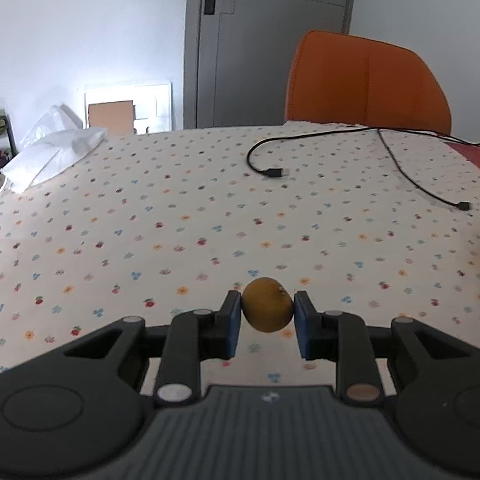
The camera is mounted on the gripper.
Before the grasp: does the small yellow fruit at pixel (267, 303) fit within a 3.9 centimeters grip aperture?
yes

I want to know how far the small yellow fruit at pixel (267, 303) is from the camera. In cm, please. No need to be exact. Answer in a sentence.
The small yellow fruit at pixel (267, 303) lies at roughly 14 centimeters from the camera.

